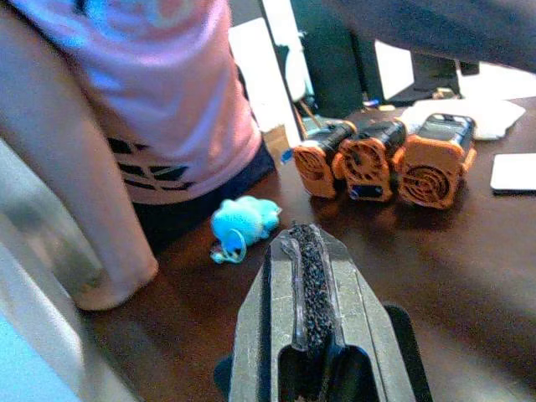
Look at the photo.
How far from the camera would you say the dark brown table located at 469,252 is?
12.8 inches

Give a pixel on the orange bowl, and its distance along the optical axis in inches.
no orange bowl in view

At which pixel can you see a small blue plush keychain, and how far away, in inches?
243,222, 17.9 inches

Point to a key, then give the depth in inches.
not found

